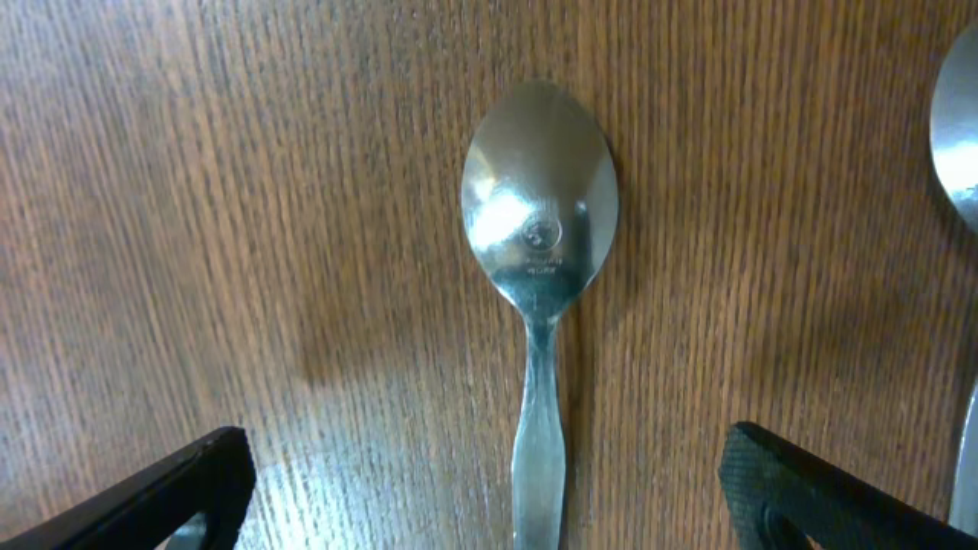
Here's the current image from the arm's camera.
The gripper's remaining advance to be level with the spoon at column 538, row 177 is 0.014 m.
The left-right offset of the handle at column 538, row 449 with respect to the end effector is 0.010 m right.
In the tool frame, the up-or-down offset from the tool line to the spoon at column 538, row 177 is 0.050 m up.
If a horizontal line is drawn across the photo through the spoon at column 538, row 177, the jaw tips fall below it.
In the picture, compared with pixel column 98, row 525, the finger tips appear higher.
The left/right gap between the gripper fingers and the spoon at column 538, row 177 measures 0.009 m right.
